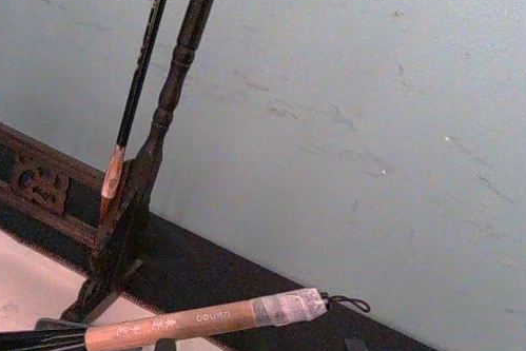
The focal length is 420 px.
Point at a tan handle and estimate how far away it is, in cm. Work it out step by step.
Position in the image: (298, 305)
Edges: (85, 344), (322, 301)
Apparent size = sqrt((322 - 85)^2 + (344 - 301)^2) = 241 px
Physical size ≈ 11.3 cm
Depth = focal length * physical size / apparent size = 420 * 11.3 / 241 = 19.7 cm
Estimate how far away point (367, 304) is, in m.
0.463
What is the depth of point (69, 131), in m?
0.492
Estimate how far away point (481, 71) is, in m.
0.357
